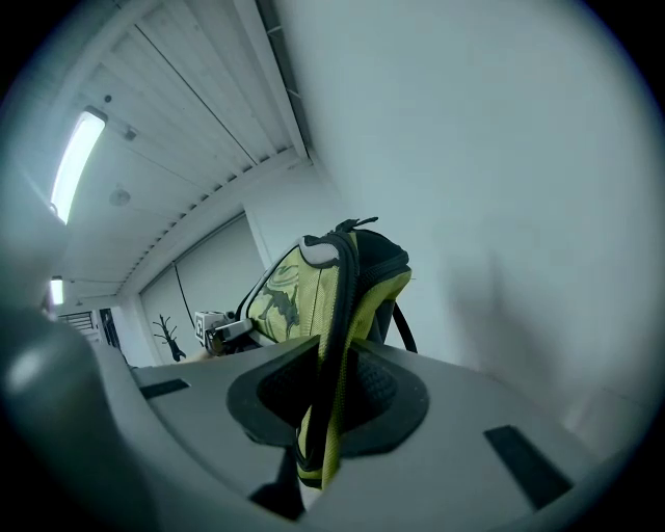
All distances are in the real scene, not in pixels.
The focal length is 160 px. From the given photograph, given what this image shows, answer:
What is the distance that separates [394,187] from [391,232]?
28.9 cm

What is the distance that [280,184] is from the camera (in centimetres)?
215.5

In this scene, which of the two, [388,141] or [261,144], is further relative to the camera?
[261,144]

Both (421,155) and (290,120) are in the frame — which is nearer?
(421,155)

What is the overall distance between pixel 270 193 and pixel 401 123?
7.284ft

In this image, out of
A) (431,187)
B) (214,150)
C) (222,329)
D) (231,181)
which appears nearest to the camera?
(222,329)

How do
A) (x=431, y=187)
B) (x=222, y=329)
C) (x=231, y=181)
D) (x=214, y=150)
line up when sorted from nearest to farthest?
(x=222, y=329)
(x=431, y=187)
(x=214, y=150)
(x=231, y=181)

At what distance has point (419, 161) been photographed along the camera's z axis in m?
0.371

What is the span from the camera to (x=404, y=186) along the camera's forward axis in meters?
0.504

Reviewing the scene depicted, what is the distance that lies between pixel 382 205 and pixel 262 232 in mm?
1759

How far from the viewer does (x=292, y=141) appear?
67.75 inches

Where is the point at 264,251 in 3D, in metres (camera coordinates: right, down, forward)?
(-0.900, -0.134, 1.941)

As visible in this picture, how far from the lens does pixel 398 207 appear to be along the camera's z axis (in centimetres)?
61.8

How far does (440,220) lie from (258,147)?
2145 mm

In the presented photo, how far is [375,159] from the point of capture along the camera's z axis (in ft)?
1.902

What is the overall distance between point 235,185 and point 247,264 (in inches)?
45.05

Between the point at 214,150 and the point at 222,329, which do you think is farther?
the point at 214,150

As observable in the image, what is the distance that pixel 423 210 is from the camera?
0.474m

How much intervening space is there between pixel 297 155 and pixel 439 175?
2.010 metres

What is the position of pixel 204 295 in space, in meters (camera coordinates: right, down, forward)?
(-2.096, 0.541, 2.093)

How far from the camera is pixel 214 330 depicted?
26.7 cm

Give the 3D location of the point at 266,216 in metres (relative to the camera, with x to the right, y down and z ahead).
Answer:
(-0.944, -0.641, 2.063)

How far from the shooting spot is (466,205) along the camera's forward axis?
0.299 m
